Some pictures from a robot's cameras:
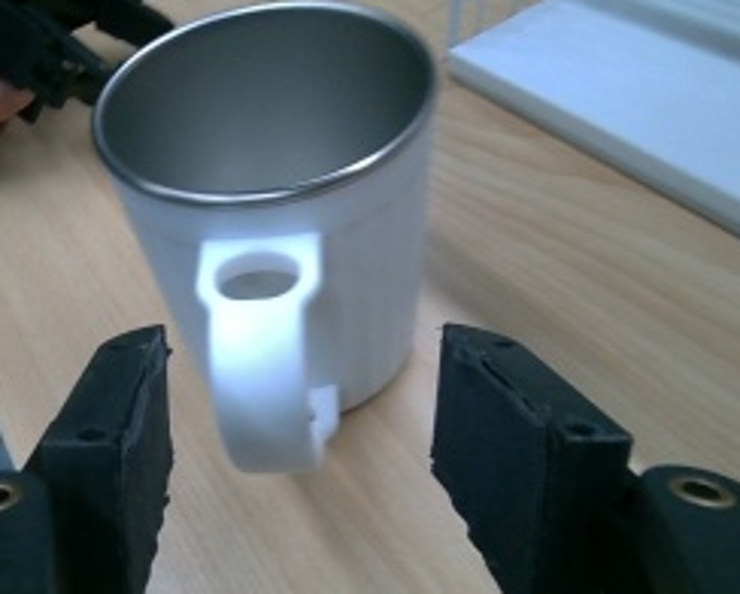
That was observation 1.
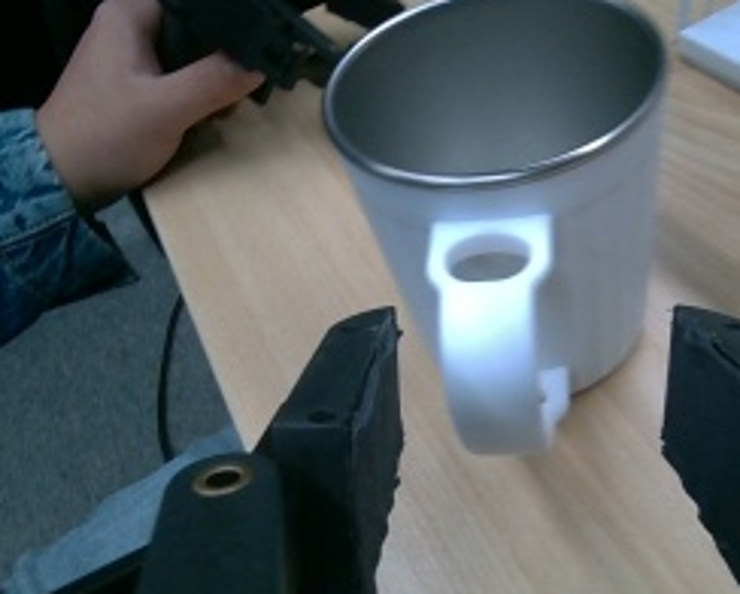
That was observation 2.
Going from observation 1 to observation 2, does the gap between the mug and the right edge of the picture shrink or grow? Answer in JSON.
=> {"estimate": "shrink"}
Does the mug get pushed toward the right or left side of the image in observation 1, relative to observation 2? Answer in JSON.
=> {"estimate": "left"}
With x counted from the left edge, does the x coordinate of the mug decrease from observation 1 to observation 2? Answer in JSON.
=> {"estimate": "no"}
